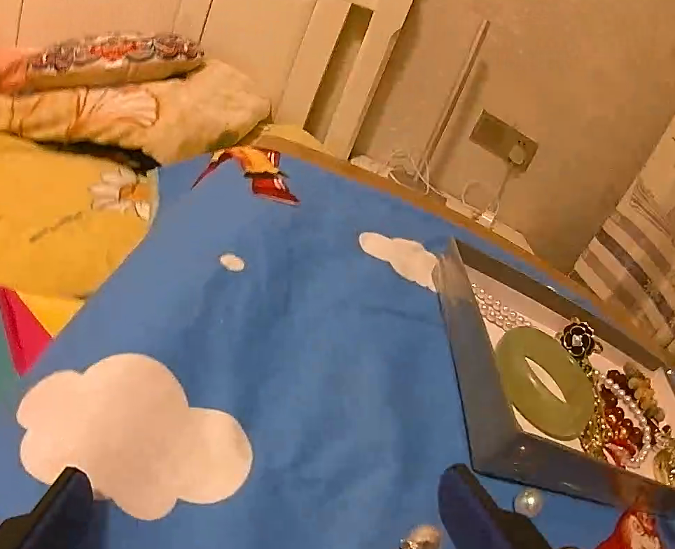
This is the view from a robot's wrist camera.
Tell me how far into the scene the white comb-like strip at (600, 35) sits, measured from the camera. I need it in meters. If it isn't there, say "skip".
skip
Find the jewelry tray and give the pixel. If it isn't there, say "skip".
(492, 410)
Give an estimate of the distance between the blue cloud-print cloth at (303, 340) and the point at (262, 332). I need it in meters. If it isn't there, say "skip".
0.020 m.
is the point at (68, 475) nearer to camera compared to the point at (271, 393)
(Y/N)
Y.
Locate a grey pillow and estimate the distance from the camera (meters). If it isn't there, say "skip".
skip
